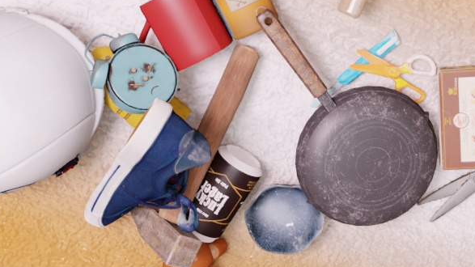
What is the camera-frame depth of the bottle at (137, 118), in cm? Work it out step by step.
Opposite edges: (89, 50), (186, 120)
Actual size across the view ~ 16.1 cm
Size in the image = sqrt((186 - 89)**2 + (120 - 50)**2) = 120 px
Focal length ~ 740 px
Distance from the camera = focal length * actual size / size in the image = 740 * 16.1 / 120 = 99.3 cm
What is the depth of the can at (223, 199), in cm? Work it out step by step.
Opposite edges: (247, 150), (196, 236)
Actual size across the view ~ 14.0 cm
Size in the image = sqrt((247 - 196)**2 + (236 - 150)**2) = 100 px
Distance from the camera = focal length * actual size / size in the image = 740 * 14.0 / 100 = 103.6 cm
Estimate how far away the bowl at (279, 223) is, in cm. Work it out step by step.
Opposite edges: (244, 219), (324, 219)
Actual size across the view ~ 11.5 cm
Size in the image = 324 - 244 = 80 px
Distance from the camera = focal length * actual size / size in the image = 740 * 11.5 / 80 = 106.4 cm
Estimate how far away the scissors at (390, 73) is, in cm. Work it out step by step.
Opposite edges: (351, 64), (423, 101)
Actual size across the view ~ 11.1 cm
Size in the image = sqrt((423 - 351)**2 + (101 - 64)**2) = 81 px
Distance from the camera = focal length * actual size / size in the image = 740 * 11.1 / 81 = 101.4 cm
